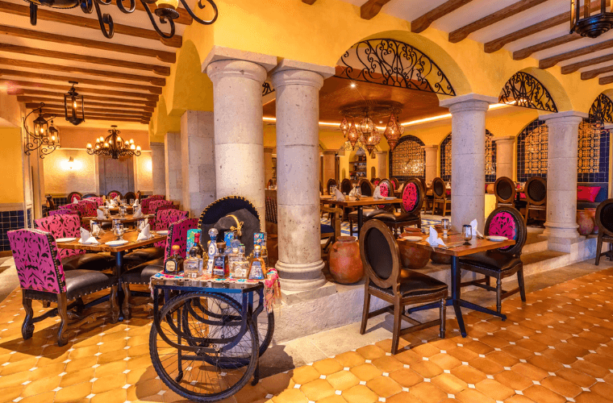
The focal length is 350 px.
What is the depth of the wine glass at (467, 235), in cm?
345.9
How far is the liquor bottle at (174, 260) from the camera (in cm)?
236.3
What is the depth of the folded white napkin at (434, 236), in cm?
334.6
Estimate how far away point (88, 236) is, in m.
3.699
